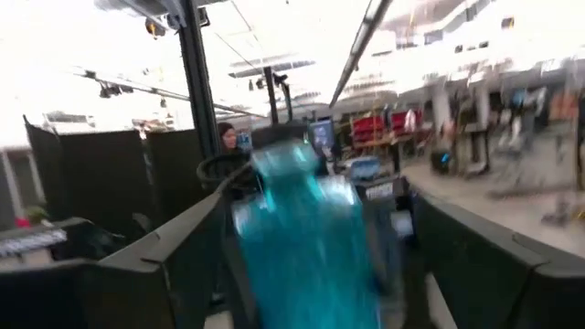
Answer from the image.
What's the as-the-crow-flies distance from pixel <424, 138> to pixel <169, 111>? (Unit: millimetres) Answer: 4098 mm
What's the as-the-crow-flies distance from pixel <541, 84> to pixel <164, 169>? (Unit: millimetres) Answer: 4982 mm
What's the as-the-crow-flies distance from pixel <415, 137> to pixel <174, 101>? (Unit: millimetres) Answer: 3915 mm
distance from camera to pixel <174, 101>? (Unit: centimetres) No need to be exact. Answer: 373 cm
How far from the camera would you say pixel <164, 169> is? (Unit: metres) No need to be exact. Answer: 2.93 m
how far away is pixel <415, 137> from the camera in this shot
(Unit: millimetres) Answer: 5186 mm
